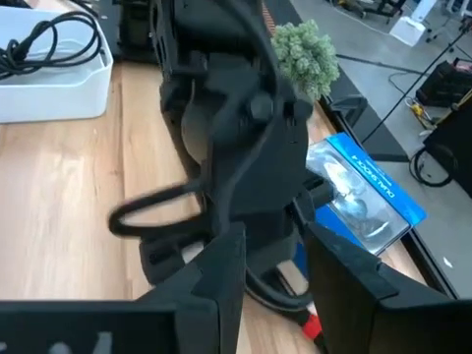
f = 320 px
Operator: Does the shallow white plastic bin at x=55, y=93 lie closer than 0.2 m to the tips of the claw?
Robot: No.
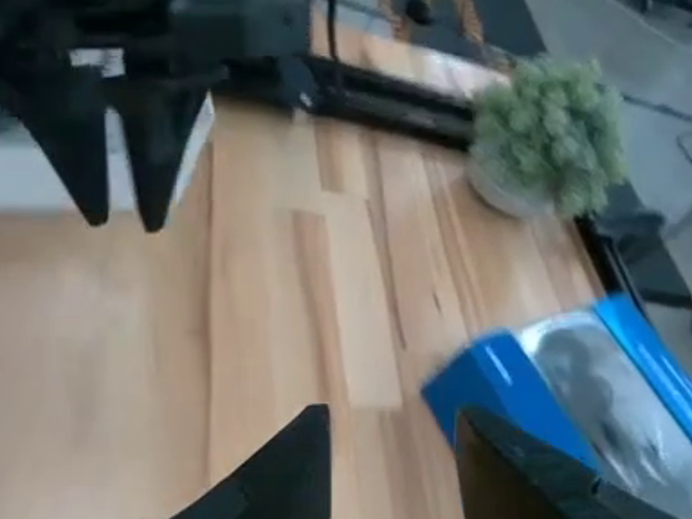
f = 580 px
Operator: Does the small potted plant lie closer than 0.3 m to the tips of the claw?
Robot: No.
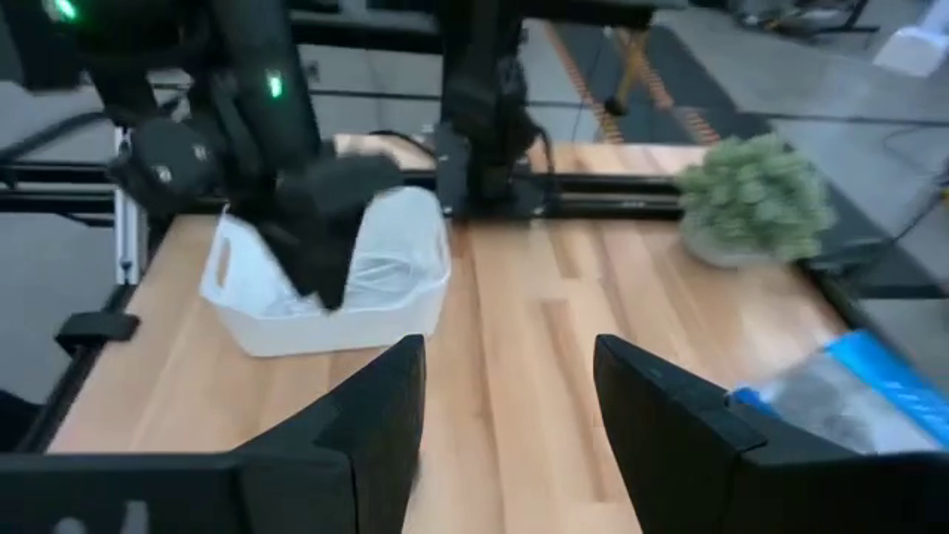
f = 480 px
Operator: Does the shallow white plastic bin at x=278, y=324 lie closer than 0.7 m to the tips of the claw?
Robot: Yes.
